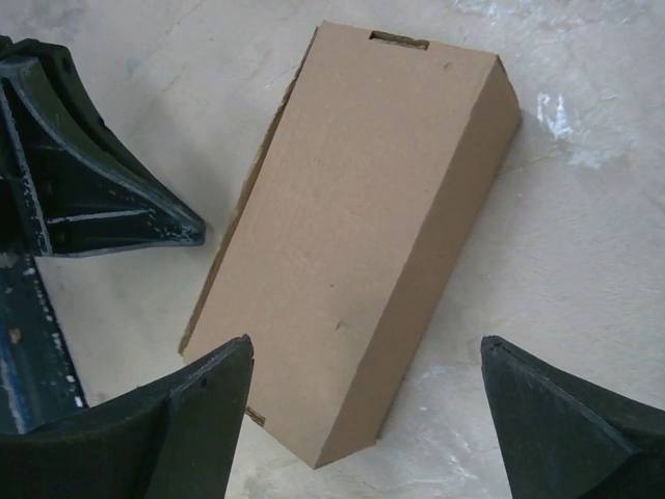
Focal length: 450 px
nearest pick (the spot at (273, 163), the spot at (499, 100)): the spot at (499, 100)
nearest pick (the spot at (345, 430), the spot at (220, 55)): the spot at (345, 430)
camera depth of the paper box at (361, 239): 19 centimeters
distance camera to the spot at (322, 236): 20 centimeters
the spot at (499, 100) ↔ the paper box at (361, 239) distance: 8 centimeters
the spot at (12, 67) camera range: 21 centimeters
